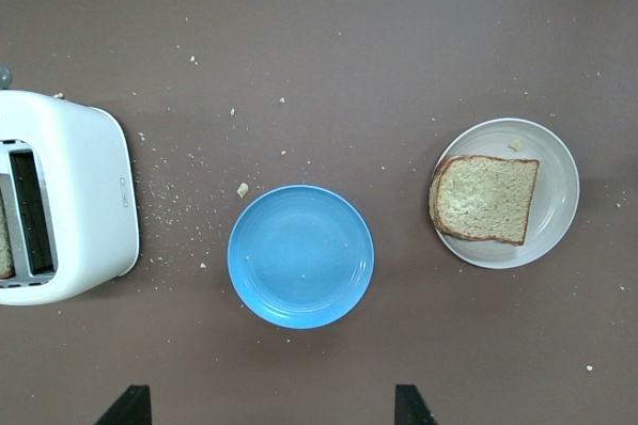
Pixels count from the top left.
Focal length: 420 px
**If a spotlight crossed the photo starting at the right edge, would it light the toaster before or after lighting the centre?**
after

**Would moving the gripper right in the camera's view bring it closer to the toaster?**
no

